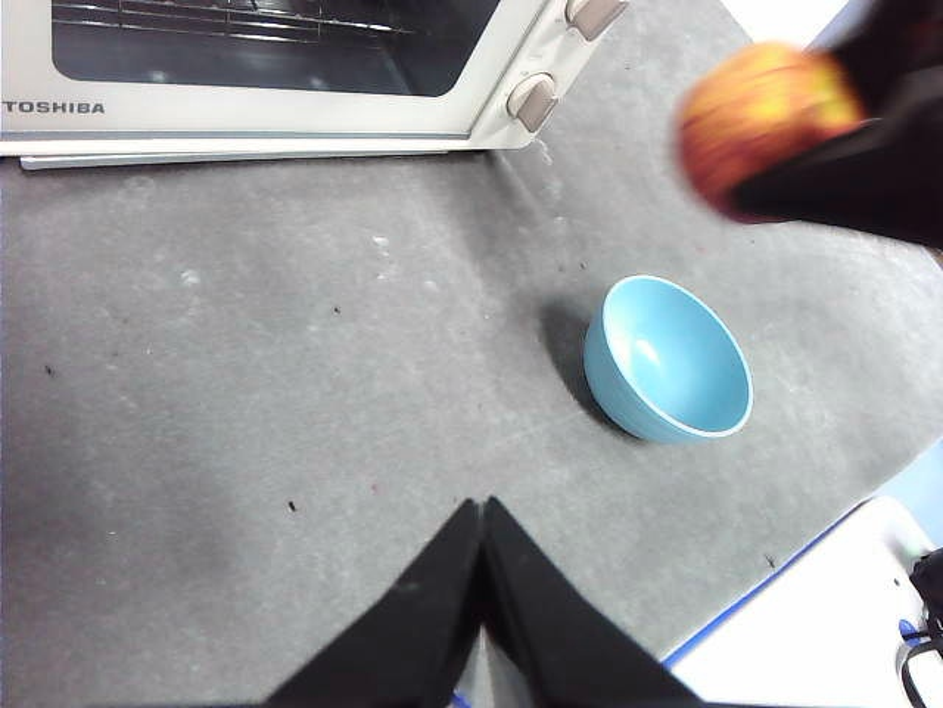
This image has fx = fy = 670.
Does the bowl at (668, 359) appear on the left or right relative to the tool tip? Use a full sentence.
Answer:
In this image, the bowl at (668, 359) sits on the gripper's right.
Report the distance the bowl at (668, 359) lies ahead of the fingertips along the gripper's heading. Use a full sentence.
Answer:
Counting only the direction the gripper points, the bowl at (668, 359) is ahead of the jaw tips by 0.356 meters.
